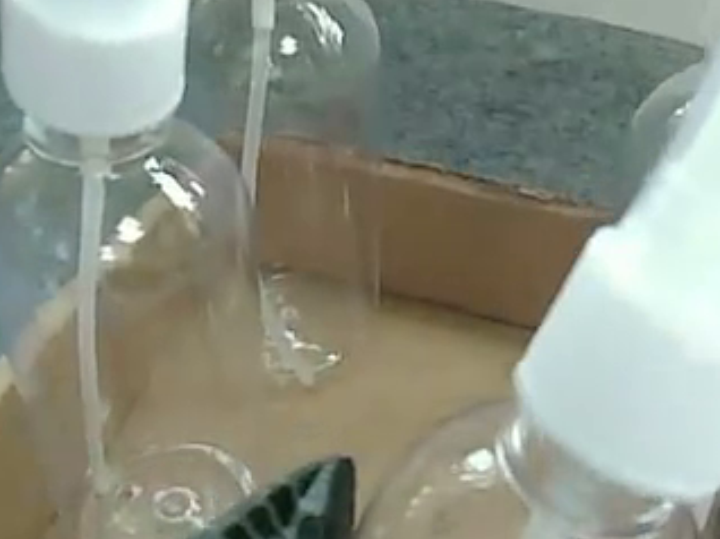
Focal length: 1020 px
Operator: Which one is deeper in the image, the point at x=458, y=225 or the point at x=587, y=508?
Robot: The point at x=458, y=225
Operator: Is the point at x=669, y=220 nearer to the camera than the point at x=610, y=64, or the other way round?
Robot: The point at x=669, y=220
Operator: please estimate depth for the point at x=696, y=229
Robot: 8.9 cm
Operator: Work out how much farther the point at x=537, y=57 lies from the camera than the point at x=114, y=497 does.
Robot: 13.5 cm
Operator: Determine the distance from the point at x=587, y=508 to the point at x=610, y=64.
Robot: 28.0 cm
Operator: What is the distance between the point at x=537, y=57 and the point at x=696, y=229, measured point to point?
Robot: 27.5 cm
